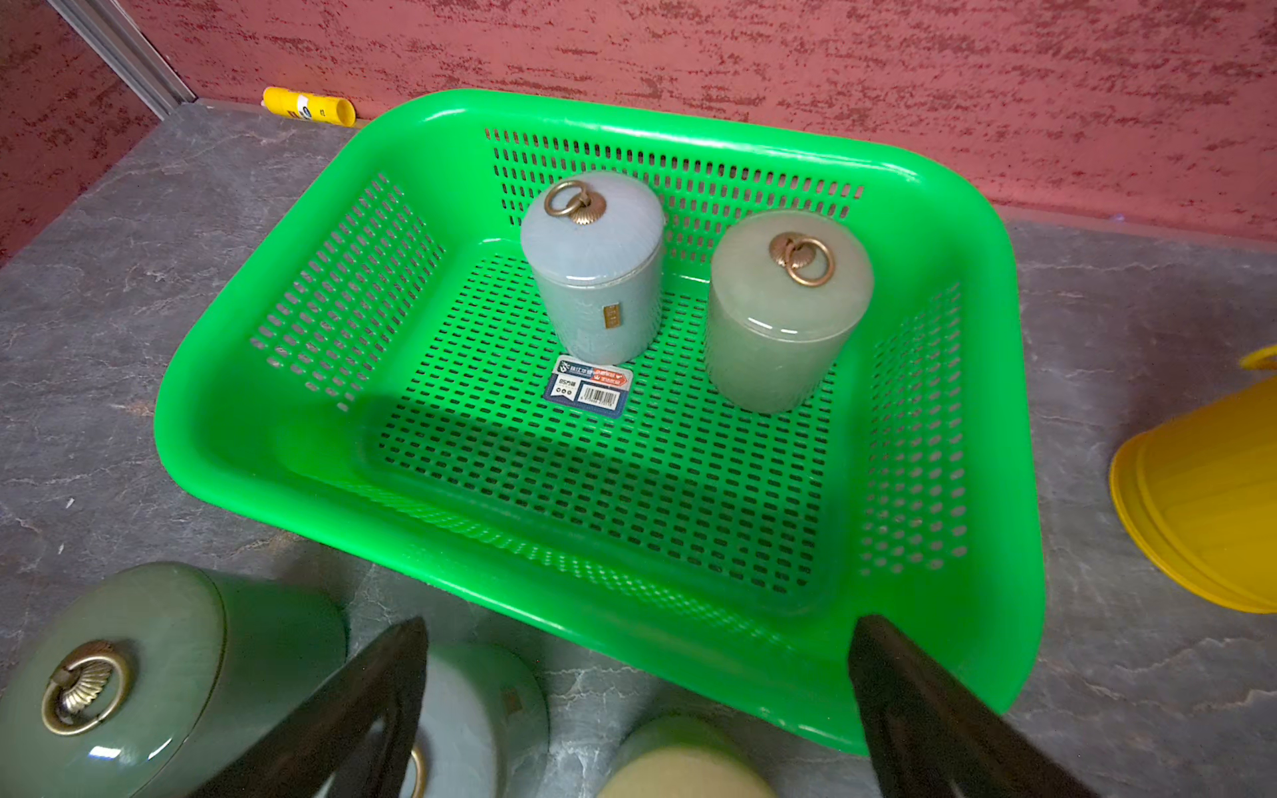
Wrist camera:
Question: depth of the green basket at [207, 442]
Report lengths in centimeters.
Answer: About 19.9 centimeters from the camera.

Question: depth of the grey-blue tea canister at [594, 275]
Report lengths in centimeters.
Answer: About 23.1 centimeters from the camera.

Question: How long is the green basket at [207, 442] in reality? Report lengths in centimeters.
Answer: Roughly 37.6 centimeters.

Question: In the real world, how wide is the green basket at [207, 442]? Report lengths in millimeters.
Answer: I'd say 264 millimeters.

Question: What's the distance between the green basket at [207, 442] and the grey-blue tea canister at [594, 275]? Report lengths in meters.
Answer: ~0.189 meters

